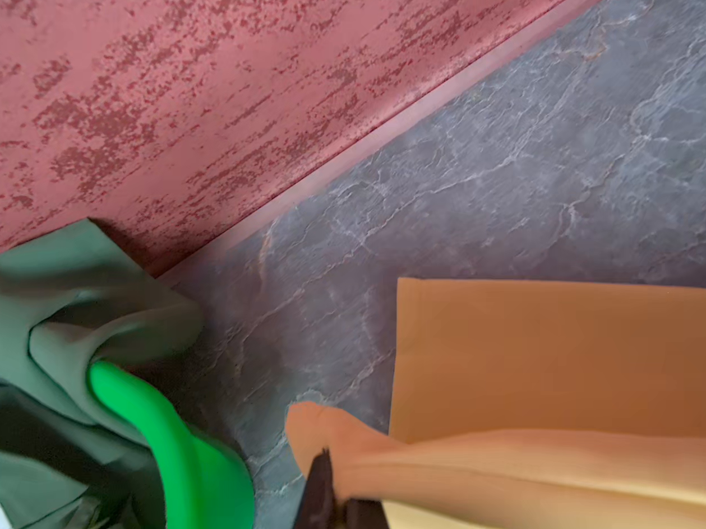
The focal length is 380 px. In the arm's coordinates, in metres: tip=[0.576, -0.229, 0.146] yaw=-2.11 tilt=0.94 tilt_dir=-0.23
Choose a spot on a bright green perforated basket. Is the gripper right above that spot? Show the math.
Bright green perforated basket: pixel (213, 463)
Where the gripper would land: (433, 450)
Gap right in the image ≈ -0.109 m
Gap up in the image ≈ -0.006 m
Image right, in the arm's axes = (cos(yaw), sin(yaw)) = (cos(-2.11), sin(-2.11)) = (-0.513, -0.858)
Image up, in the arm's axes = (-sin(yaw), cos(yaw)) = (0.858, -0.513)
Move = gap right × image right + gap up × image up = -0.109 × (-0.513, -0.858) + (-0.006) × (0.858, -0.513) = (0.051, 0.097) m
Goal = tip + move = (0.576, -0.229) + (0.051, 0.097) = (0.627, -0.132) m
Length of the move = √(0.051² + 0.097²) = 0.110 m
Lined up (within 0.02 m)? 0.110 ≥ 0.02, so no
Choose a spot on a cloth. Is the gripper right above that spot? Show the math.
Cloth: pixel (0, 418)
Where the gripper would land: (433, 450)
Gap right in the image ≈ -0.239 m
Gap up in the image ≈ 0.016 m
Image right, in the arm's axes = (cos(yaw), sin(yaw)) = (cos(-2.11), sin(-2.11)) = (-0.513, -0.858)
Image up, in the arm's axes = (-sin(yaw), cos(yaw)) = (0.858, -0.513)
Move = gap right × image right + gap up × image up = -0.239 × (-0.513, -0.858) + 0.016 × (0.858, -0.513) = (0.136, 0.197) m
Goal = tip + move = (0.576, -0.229) + (0.136, 0.197) = (0.712, -0.032) m
Length of the move = √(0.136² + 0.197²) = 0.239 m
Lined up (within 0.02 m)? 0.239 ≥ 0.02, so no
